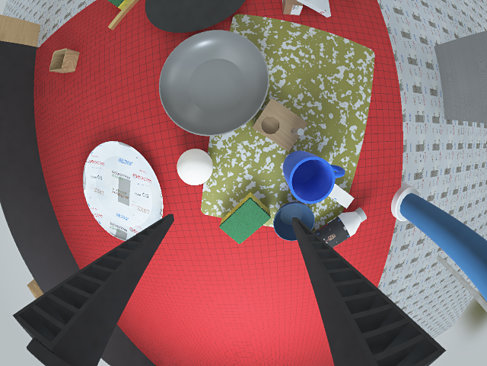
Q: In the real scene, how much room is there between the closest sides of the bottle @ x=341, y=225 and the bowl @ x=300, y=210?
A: About 1.6 centimeters.
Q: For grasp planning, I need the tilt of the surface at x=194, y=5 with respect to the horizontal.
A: About 0 deg.
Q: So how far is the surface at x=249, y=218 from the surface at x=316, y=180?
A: About 14.4 centimeters.
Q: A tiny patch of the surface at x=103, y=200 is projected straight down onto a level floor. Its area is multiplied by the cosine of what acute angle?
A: About 1 deg.
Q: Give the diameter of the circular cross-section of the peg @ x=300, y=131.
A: About 1.0 centimeters.
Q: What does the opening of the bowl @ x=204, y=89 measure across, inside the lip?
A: About 18.8 centimeters.
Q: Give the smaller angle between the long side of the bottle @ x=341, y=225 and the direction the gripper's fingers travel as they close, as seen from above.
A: About 37 deg.
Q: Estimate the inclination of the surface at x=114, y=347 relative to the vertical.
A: About 0 deg.
